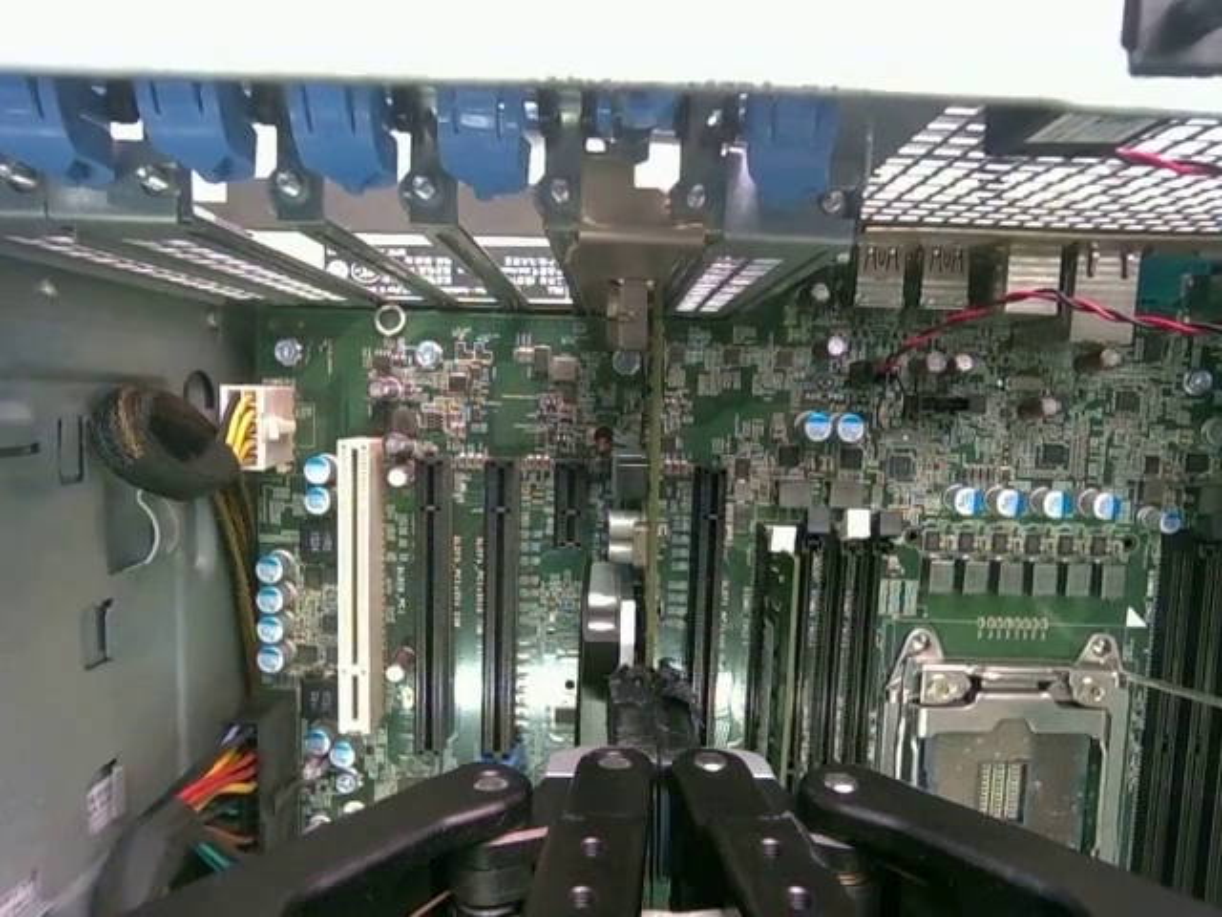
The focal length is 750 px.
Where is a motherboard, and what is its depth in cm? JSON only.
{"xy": [888, 562], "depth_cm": 25.8}
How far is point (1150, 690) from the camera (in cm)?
26.2
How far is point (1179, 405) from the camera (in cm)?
25.4
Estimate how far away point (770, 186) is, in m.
0.120
